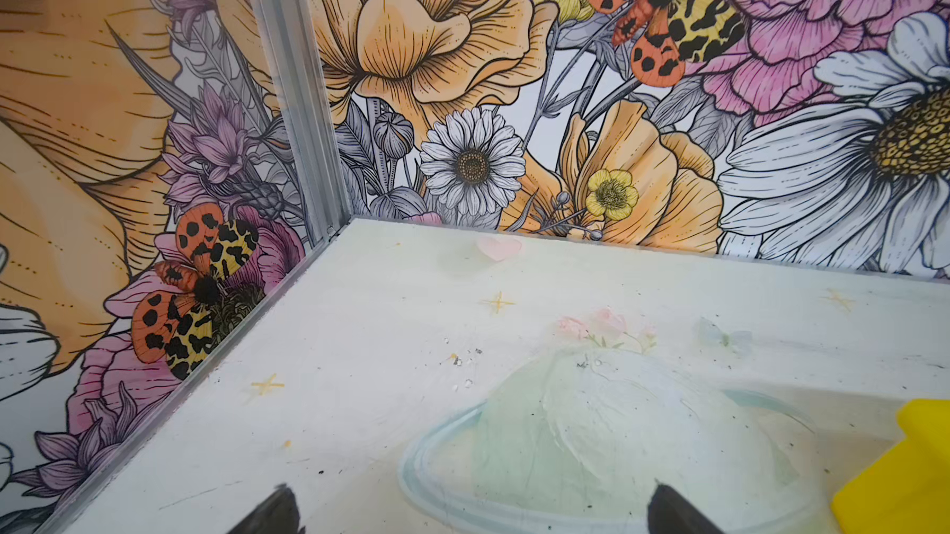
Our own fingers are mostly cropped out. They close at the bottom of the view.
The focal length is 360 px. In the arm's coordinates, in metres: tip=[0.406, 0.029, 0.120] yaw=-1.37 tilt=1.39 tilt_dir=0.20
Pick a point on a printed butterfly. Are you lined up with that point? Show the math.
Printed butterfly: at (171, 321)
Going straight down, the gripper lands: below the picture
Error right in the picture: about -0.254 m
Error up in the picture: about 0.195 m
Picture right, in the arm's axes = (cos(yaw), sin(yaw)) = (cos(-1.37), sin(-1.37)) = (0.199, -0.980)
Picture up, in the arm's axes = (-sin(yaw), cos(yaw)) = (0.980, 0.199)
Move = error right * picture right + error up * picture up = -0.254 * (0.199, -0.980) + 0.195 * (0.980, 0.199) = (0.141, 0.288) m
Target = tip + move = (0.406, 0.029) + (0.141, 0.288) = (0.547, 0.317) m
Length of the move = sqrt(0.141^2 + 0.288^2) = 0.321 m
Lined up (within 0.02 m)? 0.321 >= 0.02, so no
